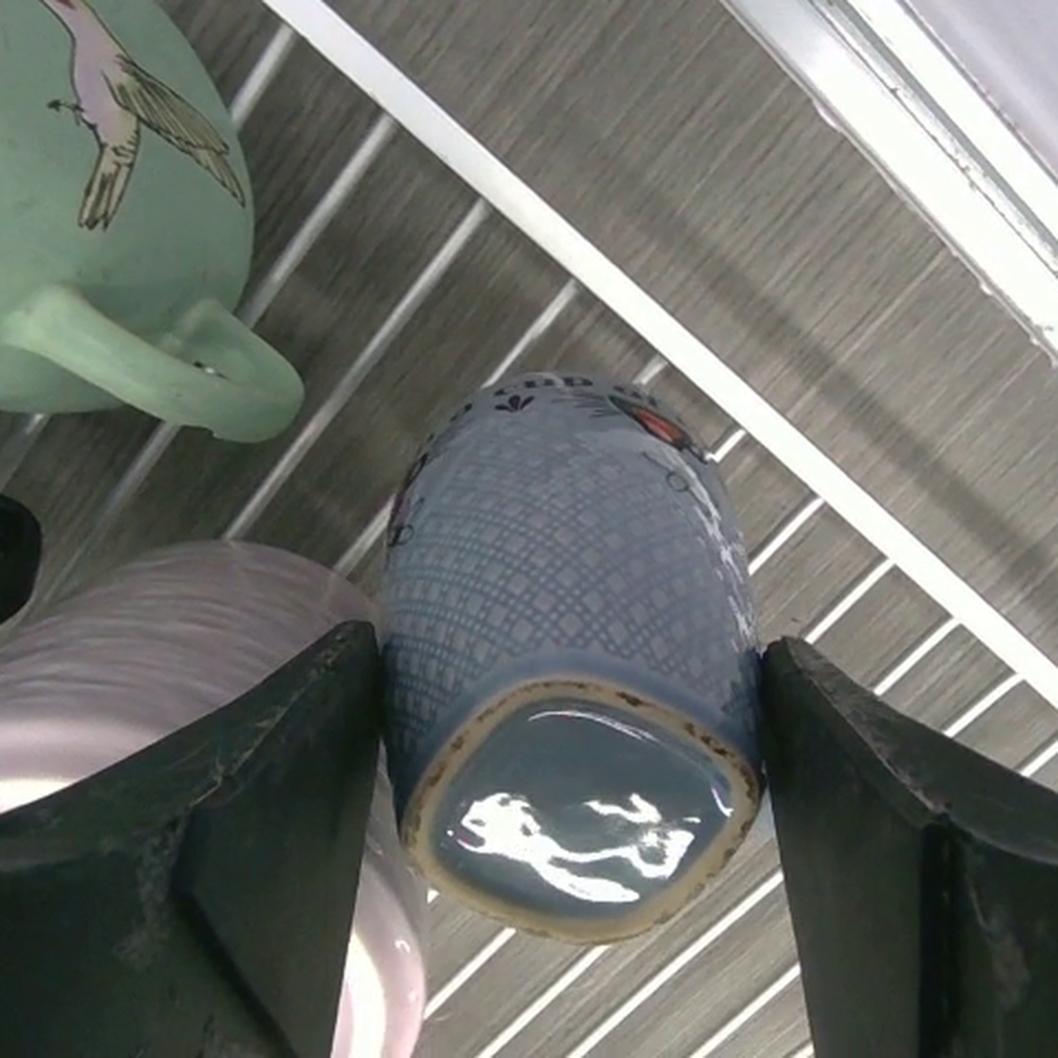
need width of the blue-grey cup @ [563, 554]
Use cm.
approximately 6 centimeters
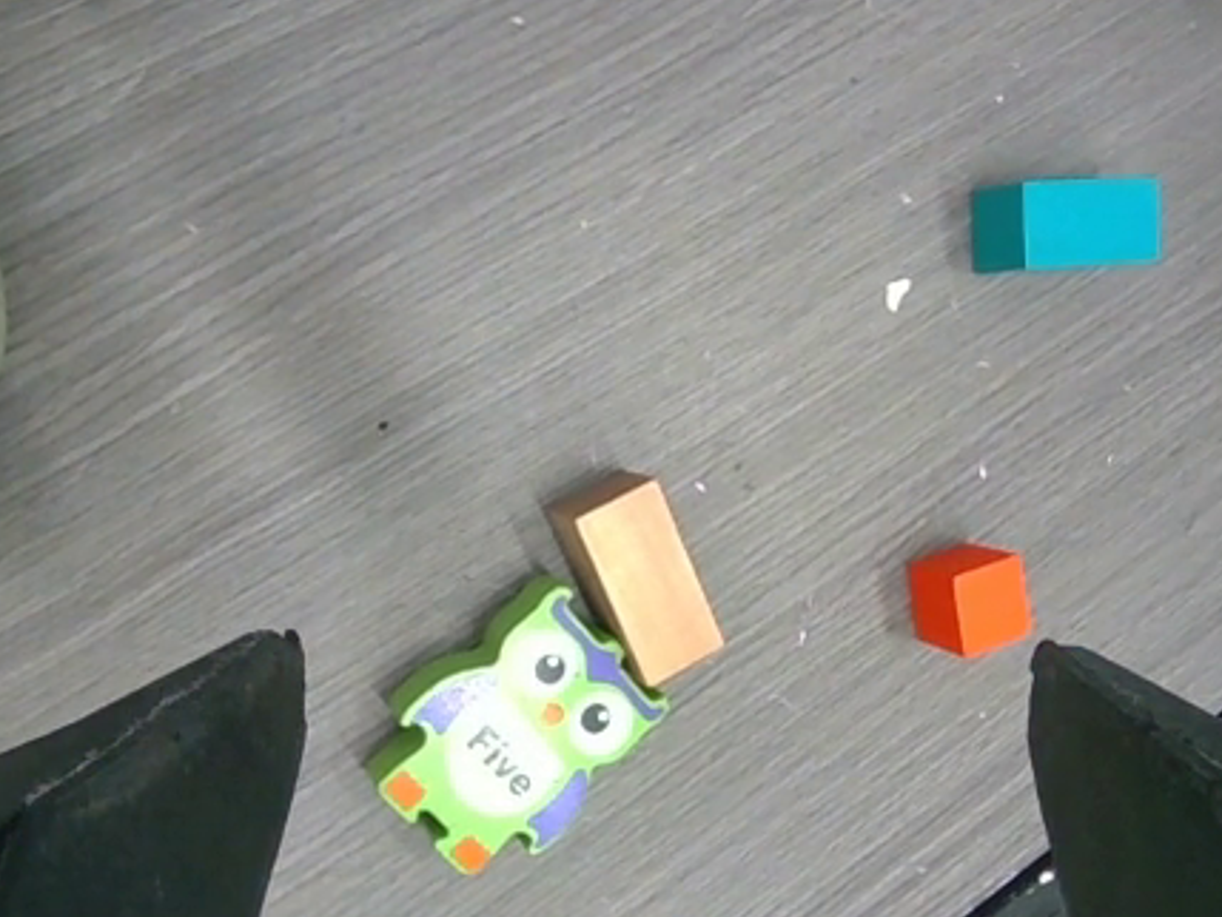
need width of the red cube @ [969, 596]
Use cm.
approximately 4 centimeters
